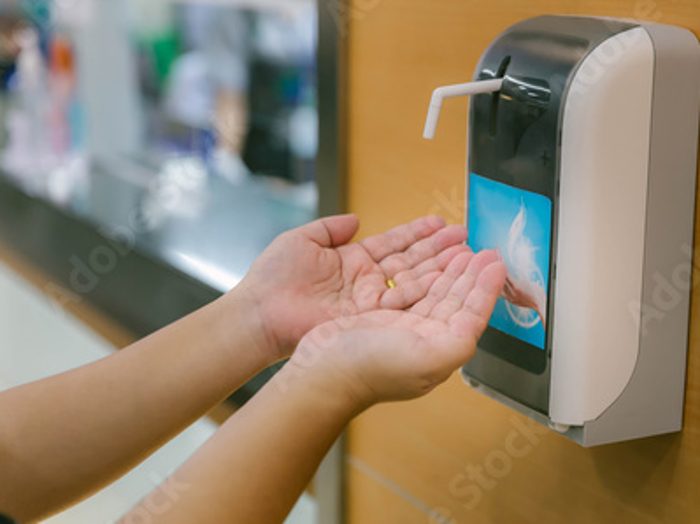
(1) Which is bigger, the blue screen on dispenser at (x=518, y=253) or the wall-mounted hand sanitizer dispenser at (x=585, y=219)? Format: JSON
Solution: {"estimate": "wall-mounted hand sanitizer dispenser"}
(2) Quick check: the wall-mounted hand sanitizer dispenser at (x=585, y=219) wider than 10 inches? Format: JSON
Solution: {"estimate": false}
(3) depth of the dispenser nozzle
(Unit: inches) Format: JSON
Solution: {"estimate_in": 37.0}
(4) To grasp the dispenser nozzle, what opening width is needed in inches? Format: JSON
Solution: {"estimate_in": 0.3}
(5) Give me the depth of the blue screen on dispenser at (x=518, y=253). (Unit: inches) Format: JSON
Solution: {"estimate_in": 38.0}
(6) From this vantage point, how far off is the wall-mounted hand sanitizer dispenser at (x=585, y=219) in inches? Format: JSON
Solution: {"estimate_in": 36.2}
